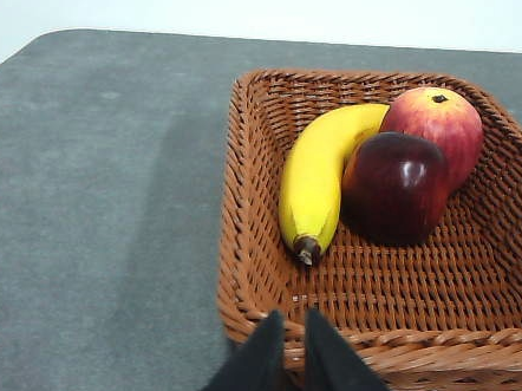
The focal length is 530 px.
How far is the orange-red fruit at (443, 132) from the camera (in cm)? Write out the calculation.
Actual size: about 6.7 cm
Endpoints: (401, 94), (476, 161)
Size in pixels = sqrt((476 - 401)^2 + (161 - 94)^2) = 101 px
Depth = focal length * actual size / size in pixels = 530 * 6.7 / 101 = 35.2 cm
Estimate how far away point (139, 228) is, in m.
0.354
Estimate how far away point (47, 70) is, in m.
0.590
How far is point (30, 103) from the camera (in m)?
0.512
